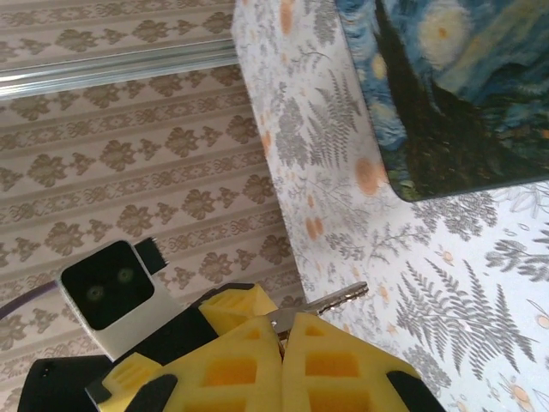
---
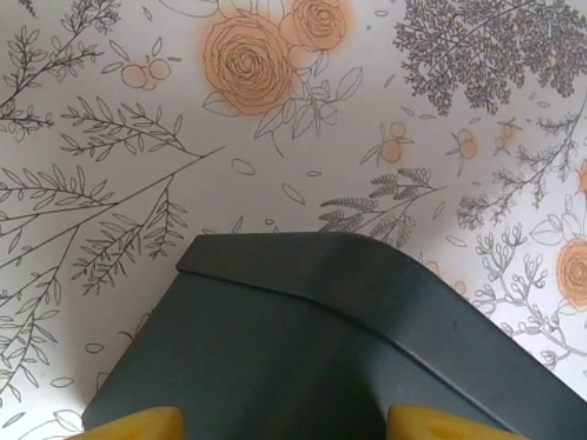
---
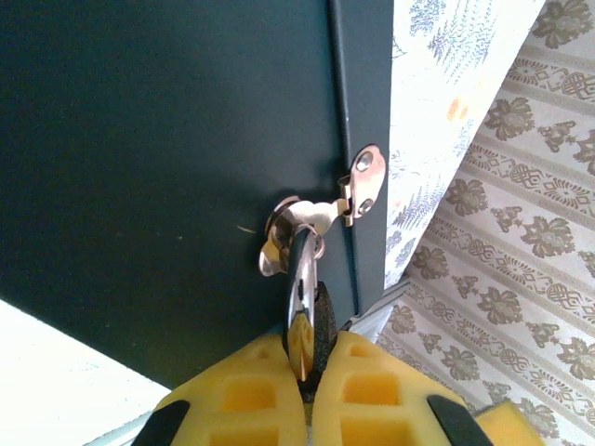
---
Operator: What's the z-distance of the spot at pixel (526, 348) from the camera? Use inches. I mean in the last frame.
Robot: From the lens, the spot at pixel (526, 348) is about 23.1 in away.
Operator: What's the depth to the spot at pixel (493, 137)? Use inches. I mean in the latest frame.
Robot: The distance from the camera to the spot at pixel (493, 137) comes out to 23.3 in.
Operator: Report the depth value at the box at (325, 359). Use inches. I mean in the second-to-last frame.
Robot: The estimated depth of the box at (325, 359) from the camera is 3.7 in.
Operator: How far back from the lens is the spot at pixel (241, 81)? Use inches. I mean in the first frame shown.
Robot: The estimated depth of the spot at pixel (241, 81) from the camera is 30.6 in.
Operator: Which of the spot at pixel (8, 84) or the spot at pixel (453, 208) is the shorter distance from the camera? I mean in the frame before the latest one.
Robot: Between the spot at pixel (8, 84) and the spot at pixel (453, 208), the one that comes first in depth is the spot at pixel (8, 84).
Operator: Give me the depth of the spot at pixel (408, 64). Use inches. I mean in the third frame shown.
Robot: The picture puts the spot at pixel (408, 64) at a depth of 12.6 in.
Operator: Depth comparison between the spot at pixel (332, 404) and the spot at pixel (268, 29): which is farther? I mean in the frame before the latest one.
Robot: Measured from the camera, the farther of the spot at pixel (332, 404) and the spot at pixel (268, 29) is the spot at pixel (268, 29).
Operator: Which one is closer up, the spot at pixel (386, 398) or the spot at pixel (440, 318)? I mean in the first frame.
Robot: Comparing how far the spot at pixel (386, 398) and the spot at pixel (440, 318) are from the camera, the nearer is the spot at pixel (386, 398).
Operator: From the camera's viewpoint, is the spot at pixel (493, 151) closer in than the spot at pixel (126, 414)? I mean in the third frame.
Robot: No
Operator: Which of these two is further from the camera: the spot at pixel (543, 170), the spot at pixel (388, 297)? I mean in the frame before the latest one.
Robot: Of the two, the spot at pixel (543, 170) and the spot at pixel (388, 297), the farther is the spot at pixel (543, 170).
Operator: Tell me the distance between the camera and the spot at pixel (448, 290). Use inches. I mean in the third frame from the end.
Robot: Seen from the camera, the spot at pixel (448, 290) lies at a depth of 10.5 in.
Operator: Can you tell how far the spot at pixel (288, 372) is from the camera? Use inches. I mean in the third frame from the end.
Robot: Looking through the camera, the spot at pixel (288, 372) is about 2.5 in away.
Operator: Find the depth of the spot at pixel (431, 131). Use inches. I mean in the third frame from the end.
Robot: Seen from the camera, the spot at pixel (431, 131) lies at a depth of 5.4 in.
